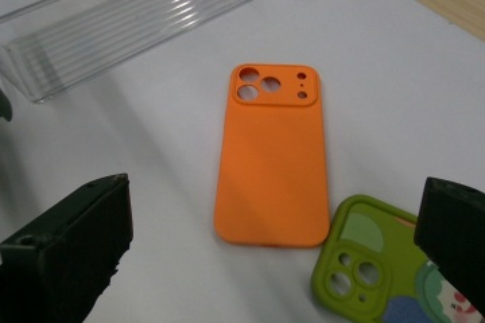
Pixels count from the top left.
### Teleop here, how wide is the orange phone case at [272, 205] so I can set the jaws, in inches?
I'd say 2.9 inches.

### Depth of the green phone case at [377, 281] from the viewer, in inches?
Maybe 6.7 inches.

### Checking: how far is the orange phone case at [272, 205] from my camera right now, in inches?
Looks like 7.7 inches.

